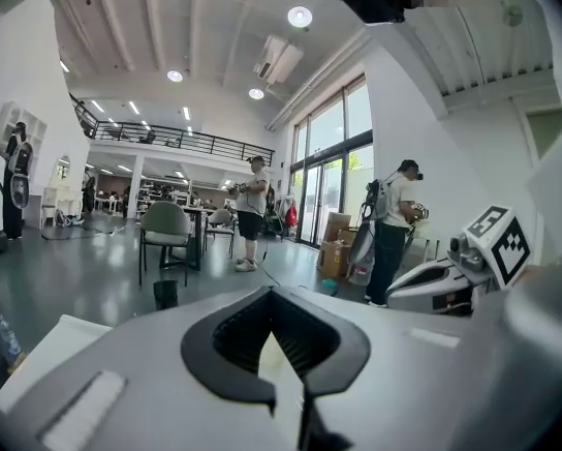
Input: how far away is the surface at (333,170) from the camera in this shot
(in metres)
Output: 3.87
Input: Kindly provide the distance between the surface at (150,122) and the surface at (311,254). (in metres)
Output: 8.85
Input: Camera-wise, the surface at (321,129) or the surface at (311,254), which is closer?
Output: surface at (311,254)
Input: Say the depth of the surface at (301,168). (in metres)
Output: 5.14
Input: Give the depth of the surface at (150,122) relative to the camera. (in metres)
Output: 4.97
